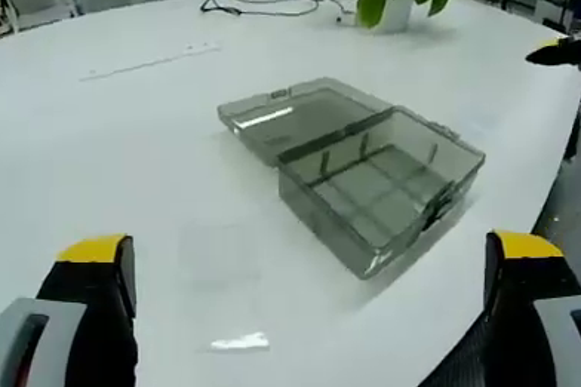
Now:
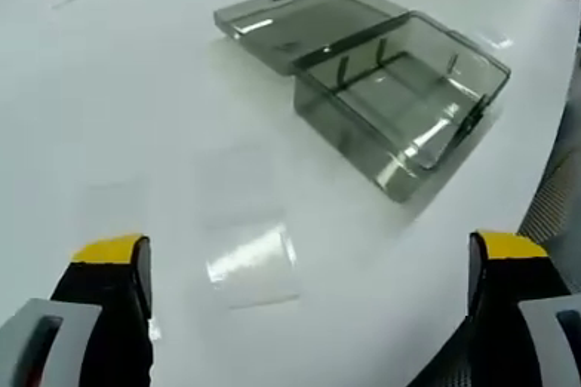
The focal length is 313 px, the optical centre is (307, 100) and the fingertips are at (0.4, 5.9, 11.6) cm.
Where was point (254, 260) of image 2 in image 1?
[230, 322]
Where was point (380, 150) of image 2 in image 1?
[346, 237]
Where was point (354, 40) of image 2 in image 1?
[337, 136]
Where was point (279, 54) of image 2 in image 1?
[270, 147]
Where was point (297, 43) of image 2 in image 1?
[287, 137]
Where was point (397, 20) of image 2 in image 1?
[381, 115]
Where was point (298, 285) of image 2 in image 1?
[268, 347]
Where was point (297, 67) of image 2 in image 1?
[280, 161]
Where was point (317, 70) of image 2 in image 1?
[299, 164]
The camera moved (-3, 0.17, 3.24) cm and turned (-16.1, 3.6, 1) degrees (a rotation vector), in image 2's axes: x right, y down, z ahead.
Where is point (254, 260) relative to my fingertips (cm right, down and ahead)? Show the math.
In image 1: (230, 322)
Lens distortion: too large to triangulate
Estimated depth ≈ 15.7 cm
Right of the camera ≈ -2.9 cm
Down from the camera ≈ 8.9 cm
Offset = (right, down, depth) − fingertips = (-2.9, 8.9, 15.7) − (0.4, 5.9, 11.6) = (-3.3, 3.0, 4.1) cm
Between the fingers? no
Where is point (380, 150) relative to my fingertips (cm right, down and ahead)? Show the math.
In image 1: (346, 237)
Lens distortion: small
Corrected for the turn = (346, 237) rotated by (16.1, -3.6, -1) degrees = (325, 140)
Shift in x = 325 − 380 = -55 px
Pixels from centre = 325 − 307 = 18 px
Depth = (focal length × move right − pixels from centre × move ahead) ÷ shift = (313 × (-3) − 18 × 3.24) ÷ (-55) = (-939 − 58.32) ÷ (-55) = -997.32 ÷ (-55) = 18.1 cm
Right of the camera = (x − centre x) × depth ÷ focal length = (380 − 307) × 18.1 ÷ 313 = 4.2 cm
Down from the camera = (y − centre y) × depth ÷ focal length = (150 − 100) × 18.1 ÷ 313 = 2.9 cm
Offset = (right, down, depth) − fingertips = (4.2, 2.9, 18.1) − (0.4, 5.9, 11.6) = (3.8, -3.0, 6.5) cm
Between the fingers? no
